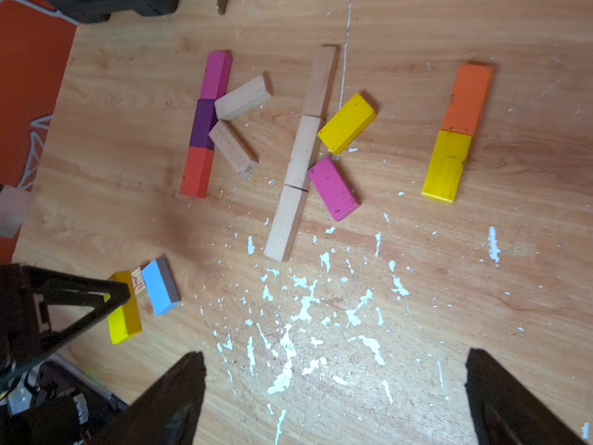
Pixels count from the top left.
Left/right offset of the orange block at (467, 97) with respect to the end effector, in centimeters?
11.9 centimeters to the right

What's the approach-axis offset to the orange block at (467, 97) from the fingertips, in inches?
8.6 inches

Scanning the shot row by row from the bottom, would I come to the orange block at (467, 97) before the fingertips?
no

